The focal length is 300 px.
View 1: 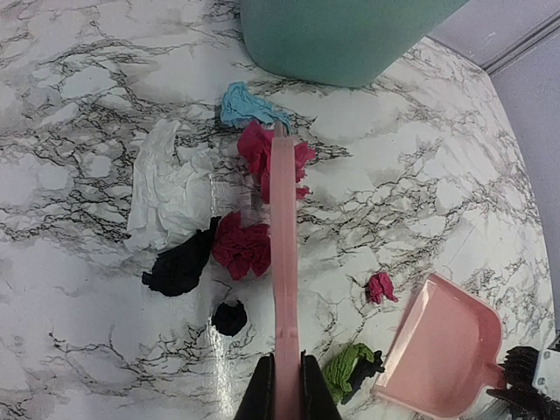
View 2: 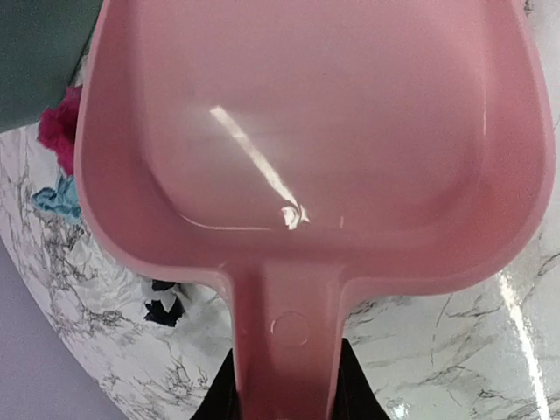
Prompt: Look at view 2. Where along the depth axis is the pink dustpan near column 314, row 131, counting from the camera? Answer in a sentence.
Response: Along the camera's viewing axis, the pink dustpan near column 314, row 131 is 9.6 cm out.

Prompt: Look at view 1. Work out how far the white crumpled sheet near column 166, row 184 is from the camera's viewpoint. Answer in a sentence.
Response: In camera coordinates, the white crumpled sheet near column 166, row 184 has a depth of 23.6 cm.

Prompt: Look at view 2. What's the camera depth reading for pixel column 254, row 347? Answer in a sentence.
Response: Pixel column 254, row 347 lies at roughly 6.7 cm from the camera.

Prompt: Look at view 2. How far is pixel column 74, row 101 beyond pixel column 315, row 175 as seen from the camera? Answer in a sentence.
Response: The range offset of pixel column 74, row 101 beyond pixel column 315, row 175 is 6.3 cm.

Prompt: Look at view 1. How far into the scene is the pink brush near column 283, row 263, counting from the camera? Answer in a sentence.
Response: The z-distance from the camera to the pink brush near column 283, row 263 is 10.6 cm.

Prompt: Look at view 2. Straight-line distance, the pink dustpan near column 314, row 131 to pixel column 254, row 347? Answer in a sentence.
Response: The distance of the pink dustpan near column 314, row 131 from pixel column 254, row 347 is about 6.7 cm.

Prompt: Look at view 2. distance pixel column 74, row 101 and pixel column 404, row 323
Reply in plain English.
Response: Straight-line distance, pixel column 74, row 101 to pixel column 404, row 323: 23.6 cm.

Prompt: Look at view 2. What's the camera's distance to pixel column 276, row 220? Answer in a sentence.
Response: Pixel column 276, row 220 sits 10.0 cm from the camera.

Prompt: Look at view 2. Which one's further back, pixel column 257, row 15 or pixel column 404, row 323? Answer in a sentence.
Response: Between pixel column 257, row 15 and pixel column 404, row 323, the greater distance from the camera belongs to pixel column 404, row 323.

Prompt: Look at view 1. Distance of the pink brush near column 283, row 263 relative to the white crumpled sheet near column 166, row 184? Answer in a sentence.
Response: The actual distance between the white crumpled sheet near column 166, row 184 and the pink brush near column 283, row 263 is close to 17.0 cm.

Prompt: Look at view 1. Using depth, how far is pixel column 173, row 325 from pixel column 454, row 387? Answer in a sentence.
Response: Pixel column 454, row 387 lies at a distance from pixel column 173, row 325 of about 32.6 cm.

